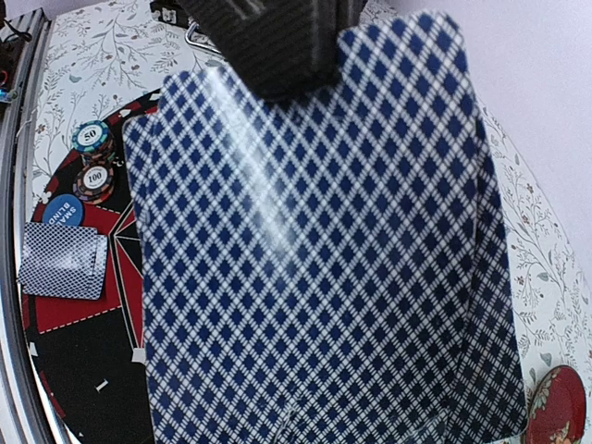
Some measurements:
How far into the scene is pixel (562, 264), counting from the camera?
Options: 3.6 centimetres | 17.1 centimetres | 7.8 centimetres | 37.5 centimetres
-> 37.5 centimetres
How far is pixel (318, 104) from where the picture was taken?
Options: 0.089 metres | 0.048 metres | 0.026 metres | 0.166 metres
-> 0.048 metres
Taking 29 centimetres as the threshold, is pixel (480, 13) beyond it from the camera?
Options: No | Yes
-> Yes
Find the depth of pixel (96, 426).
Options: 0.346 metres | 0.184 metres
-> 0.184 metres
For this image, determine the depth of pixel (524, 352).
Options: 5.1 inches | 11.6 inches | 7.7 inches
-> 11.6 inches
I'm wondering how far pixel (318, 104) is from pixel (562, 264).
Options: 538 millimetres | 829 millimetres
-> 538 millimetres
